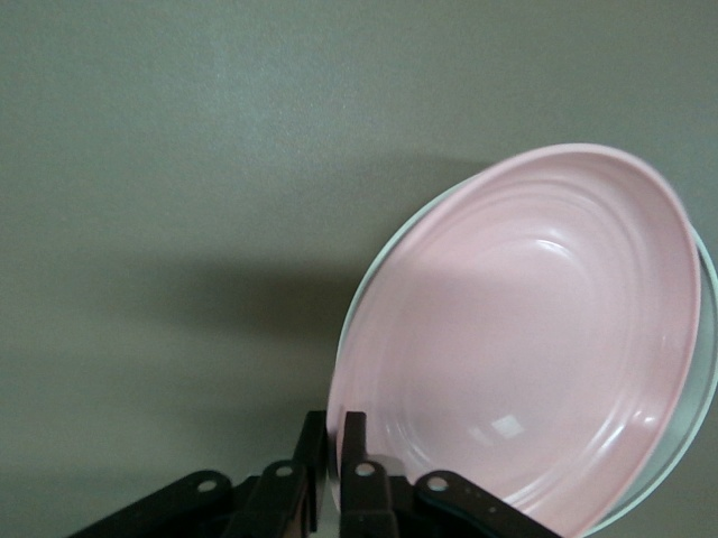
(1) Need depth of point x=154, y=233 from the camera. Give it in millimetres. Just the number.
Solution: 188
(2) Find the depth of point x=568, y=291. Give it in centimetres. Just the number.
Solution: 19.4
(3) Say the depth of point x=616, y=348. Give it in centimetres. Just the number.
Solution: 20.5
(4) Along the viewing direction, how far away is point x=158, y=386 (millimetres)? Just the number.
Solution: 200
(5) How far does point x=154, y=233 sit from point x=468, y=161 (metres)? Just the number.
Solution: 0.145
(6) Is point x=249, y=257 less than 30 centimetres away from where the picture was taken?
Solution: yes
